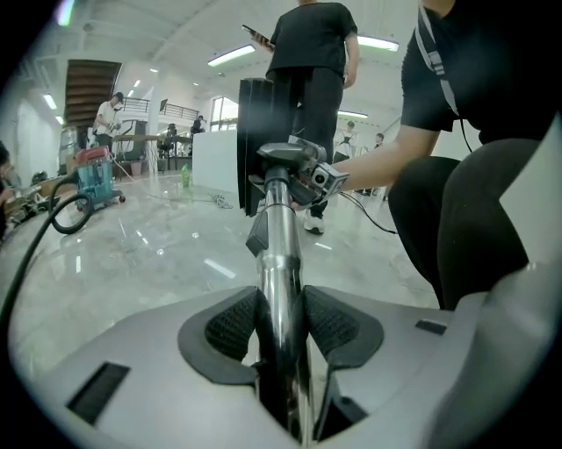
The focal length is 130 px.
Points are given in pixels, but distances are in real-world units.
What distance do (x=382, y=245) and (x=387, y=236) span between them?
211 mm

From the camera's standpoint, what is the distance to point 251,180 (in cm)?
21.2

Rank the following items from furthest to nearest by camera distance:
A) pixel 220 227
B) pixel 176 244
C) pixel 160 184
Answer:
pixel 160 184 → pixel 220 227 → pixel 176 244

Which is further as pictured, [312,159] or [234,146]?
[234,146]

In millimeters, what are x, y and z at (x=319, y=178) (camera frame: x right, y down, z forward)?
(72, -87, 240)

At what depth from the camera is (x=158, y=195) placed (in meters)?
0.860

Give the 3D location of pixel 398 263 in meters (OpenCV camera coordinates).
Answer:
(0.554, 0.188, 0.497)

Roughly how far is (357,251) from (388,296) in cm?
25.9

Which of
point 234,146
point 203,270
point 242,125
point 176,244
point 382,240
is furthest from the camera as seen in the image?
point 234,146

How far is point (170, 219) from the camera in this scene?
0.567 m

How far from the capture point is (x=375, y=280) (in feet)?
1.300

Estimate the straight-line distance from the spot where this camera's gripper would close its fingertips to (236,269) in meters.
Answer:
0.314

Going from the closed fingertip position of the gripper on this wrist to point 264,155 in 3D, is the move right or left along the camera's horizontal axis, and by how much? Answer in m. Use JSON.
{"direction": "left", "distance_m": 0.032}

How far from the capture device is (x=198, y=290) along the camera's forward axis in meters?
0.283

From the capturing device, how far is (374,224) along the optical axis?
37.76 inches

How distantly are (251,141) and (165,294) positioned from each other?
1.276 feet

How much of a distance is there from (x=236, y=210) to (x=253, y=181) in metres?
0.647

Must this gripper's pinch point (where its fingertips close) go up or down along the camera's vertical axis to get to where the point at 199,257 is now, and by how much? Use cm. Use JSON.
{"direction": "down", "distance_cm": 5.6}

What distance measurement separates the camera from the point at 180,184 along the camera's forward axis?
1314 mm

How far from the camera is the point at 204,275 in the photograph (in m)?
0.328

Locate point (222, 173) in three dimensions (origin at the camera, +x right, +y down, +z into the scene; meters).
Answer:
(-0.568, -0.494, 1.184)

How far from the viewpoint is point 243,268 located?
0.386m

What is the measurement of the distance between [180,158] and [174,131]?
1458 mm

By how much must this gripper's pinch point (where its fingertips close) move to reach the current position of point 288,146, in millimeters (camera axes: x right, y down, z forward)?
(4, -178, 87)

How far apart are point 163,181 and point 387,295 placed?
233.7 cm

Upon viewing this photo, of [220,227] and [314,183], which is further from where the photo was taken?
[220,227]

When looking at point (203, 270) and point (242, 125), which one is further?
point (203, 270)
